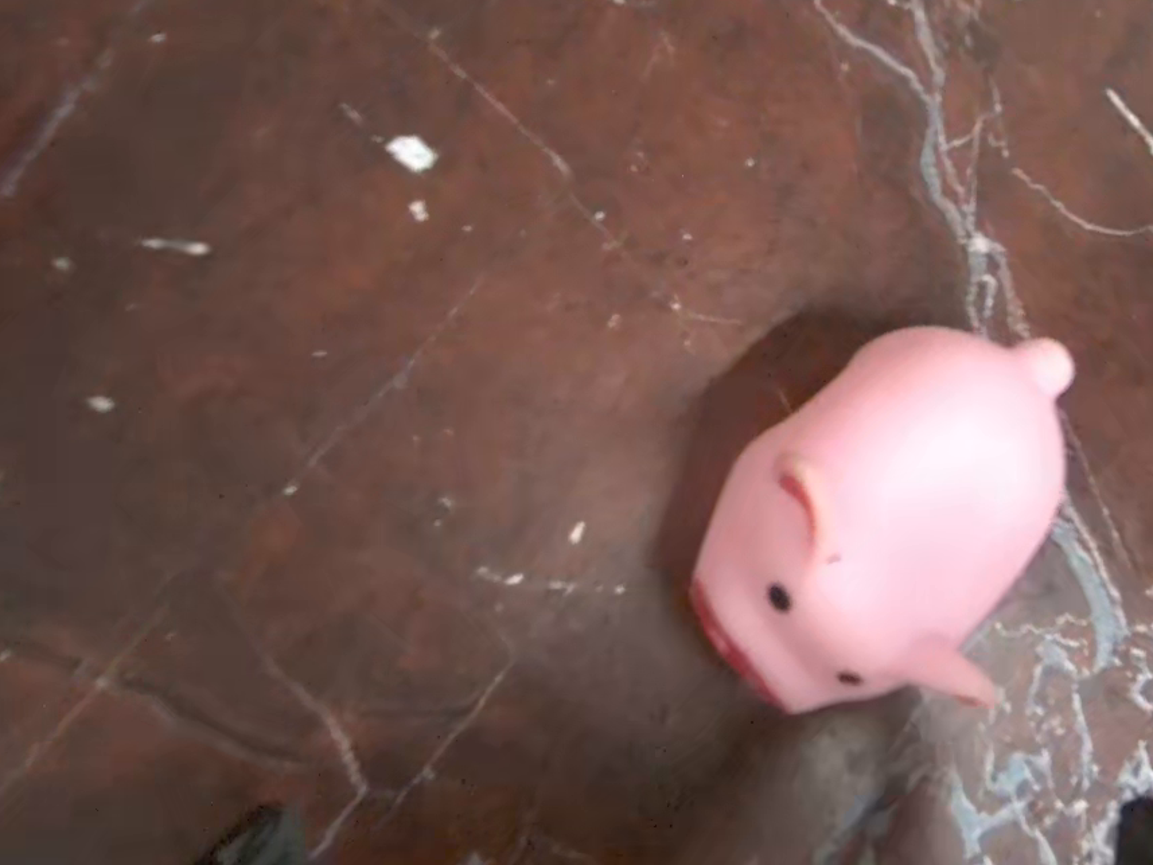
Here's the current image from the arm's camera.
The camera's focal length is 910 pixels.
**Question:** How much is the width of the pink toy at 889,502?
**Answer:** It's about 3.5 centimetres across.

